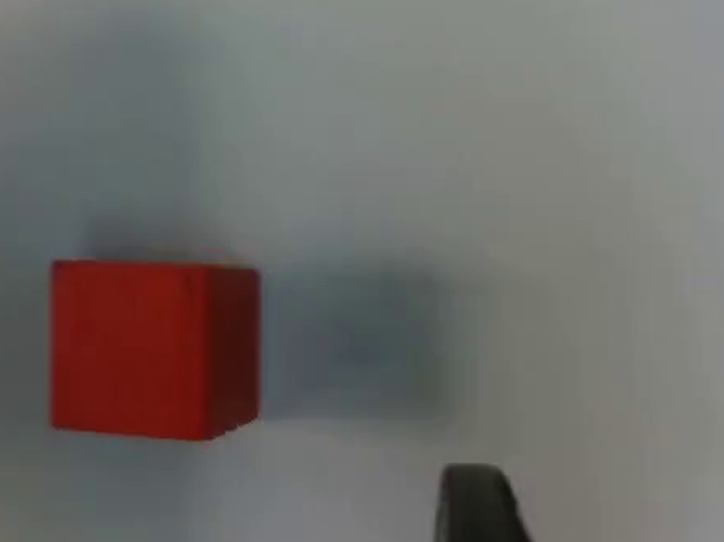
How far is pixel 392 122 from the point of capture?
31.4cm

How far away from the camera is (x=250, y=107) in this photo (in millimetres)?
324

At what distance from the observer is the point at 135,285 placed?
0.28 metres

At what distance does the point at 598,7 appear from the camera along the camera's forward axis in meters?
0.31

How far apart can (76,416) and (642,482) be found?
0.16 metres

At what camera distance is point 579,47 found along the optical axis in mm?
306

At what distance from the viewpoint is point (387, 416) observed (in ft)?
1.00

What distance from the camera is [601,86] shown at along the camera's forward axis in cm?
30.3

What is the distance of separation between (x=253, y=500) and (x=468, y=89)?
14.6 cm

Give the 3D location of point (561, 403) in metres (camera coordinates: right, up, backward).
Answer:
(0.058, -0.039, -0.296)

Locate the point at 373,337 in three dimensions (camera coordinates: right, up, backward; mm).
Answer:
(4, -21, -309)

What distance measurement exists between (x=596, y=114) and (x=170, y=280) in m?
0.14

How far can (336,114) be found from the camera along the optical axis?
1.043 feet

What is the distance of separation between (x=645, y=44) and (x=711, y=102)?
2.6 cm

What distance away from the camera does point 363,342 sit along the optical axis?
30.9 centimetres

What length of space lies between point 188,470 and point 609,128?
0.17 m

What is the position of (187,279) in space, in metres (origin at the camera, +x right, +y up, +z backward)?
(-0.049, -0.002, -0.275)
